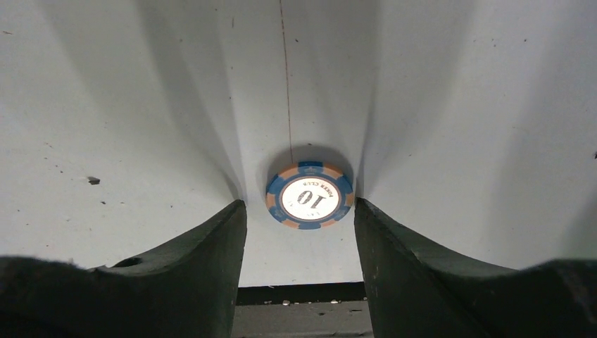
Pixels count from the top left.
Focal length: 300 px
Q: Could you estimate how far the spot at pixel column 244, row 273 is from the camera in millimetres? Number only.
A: 187
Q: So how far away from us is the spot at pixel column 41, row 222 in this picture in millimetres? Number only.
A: 160
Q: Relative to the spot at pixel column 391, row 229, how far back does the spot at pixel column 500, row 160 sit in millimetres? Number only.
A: 32
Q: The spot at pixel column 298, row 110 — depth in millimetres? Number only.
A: 119
